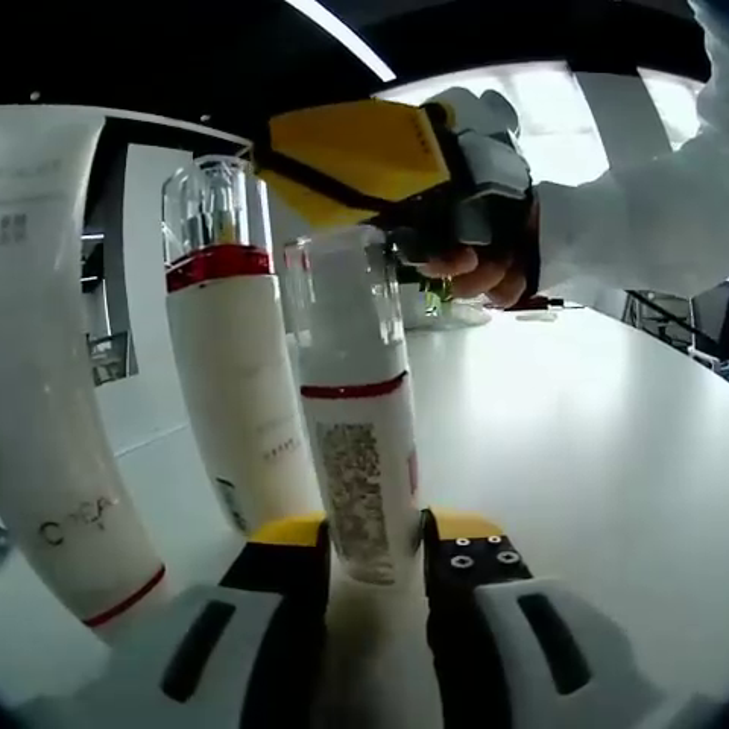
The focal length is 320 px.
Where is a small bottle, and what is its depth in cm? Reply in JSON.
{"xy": [343, 289], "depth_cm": 7.1}
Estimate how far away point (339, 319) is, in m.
0.073
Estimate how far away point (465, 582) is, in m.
0.062
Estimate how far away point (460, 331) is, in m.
0.727
